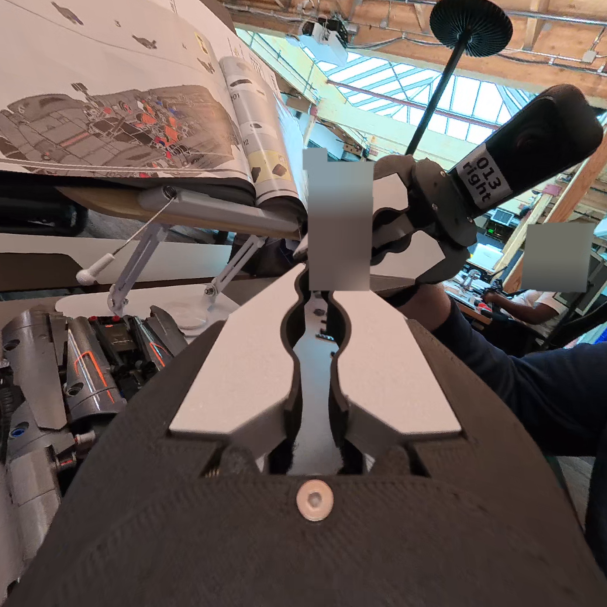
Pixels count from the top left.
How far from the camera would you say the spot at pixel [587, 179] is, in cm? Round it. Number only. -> 310
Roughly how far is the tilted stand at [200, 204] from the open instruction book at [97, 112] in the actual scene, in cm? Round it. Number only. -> 9
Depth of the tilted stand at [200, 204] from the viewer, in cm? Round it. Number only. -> 27
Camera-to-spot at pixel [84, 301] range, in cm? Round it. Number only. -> 37
